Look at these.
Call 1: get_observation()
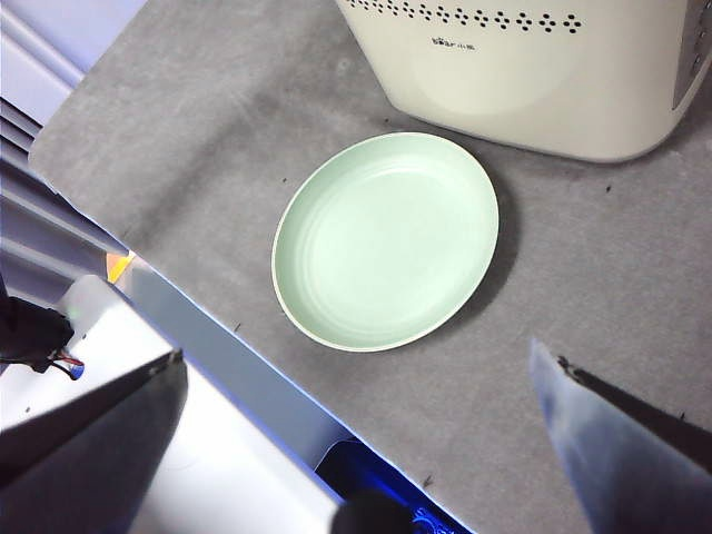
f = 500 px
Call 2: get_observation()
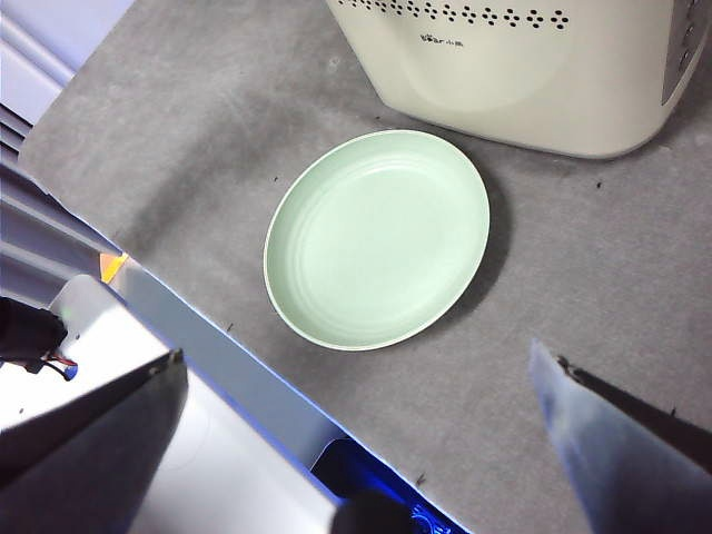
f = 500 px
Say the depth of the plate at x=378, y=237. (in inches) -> 16.9
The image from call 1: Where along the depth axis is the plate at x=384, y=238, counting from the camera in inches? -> 16.9
